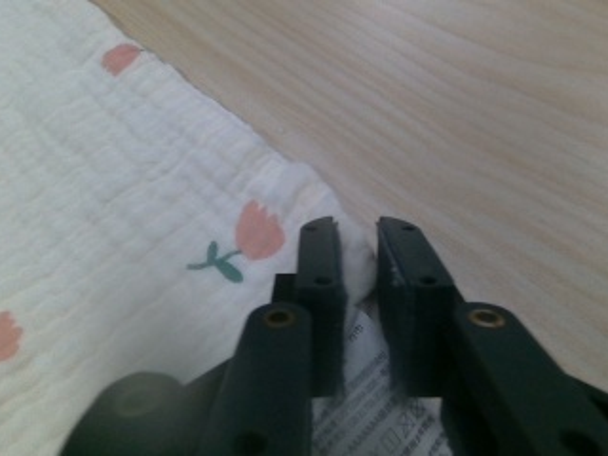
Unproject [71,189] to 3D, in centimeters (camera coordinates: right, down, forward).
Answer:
(-7.7, -1.3, 13.9)

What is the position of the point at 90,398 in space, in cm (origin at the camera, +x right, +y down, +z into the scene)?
(-4.6, 3.7, 9.1)

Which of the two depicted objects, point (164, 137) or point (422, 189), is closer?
point (422, 189)

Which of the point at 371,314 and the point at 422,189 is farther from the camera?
the point at 422,189

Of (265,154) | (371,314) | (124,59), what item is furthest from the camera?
(124,59)

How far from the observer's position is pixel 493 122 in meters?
0.131

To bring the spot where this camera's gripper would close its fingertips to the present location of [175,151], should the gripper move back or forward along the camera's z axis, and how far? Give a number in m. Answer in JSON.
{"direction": "forward", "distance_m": 0.029}

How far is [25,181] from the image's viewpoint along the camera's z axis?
0.143 meters

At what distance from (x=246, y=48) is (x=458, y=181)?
0.097m

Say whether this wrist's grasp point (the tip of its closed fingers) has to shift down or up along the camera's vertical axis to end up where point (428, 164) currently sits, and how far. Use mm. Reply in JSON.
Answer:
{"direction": "up", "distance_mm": 26}

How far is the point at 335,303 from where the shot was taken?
0.235 ft

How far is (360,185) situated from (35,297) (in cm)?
9.5

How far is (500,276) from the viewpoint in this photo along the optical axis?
0.108 metres

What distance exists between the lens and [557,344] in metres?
0.098

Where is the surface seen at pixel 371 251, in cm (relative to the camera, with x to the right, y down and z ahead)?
(1.6, 0.6, 9.8)

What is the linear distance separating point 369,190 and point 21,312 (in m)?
0.097

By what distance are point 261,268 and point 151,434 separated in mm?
64

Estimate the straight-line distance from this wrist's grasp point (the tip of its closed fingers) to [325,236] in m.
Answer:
0.025

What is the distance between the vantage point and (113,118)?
152 millimetres

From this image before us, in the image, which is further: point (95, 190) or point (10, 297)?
point (95, 190)

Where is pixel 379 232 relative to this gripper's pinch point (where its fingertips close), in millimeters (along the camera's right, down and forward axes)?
(4, -5, -18)

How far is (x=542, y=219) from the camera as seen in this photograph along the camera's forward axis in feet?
0.373

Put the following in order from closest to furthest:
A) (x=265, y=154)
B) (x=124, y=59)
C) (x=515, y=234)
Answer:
1. (x=515, y=234)
2. (x=265, y=154)
3. (x=124, y=59)

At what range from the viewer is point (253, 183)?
0.394 feet

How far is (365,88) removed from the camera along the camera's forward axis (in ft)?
0.473

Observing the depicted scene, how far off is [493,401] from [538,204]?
84mm

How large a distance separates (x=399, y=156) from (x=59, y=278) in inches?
4.28
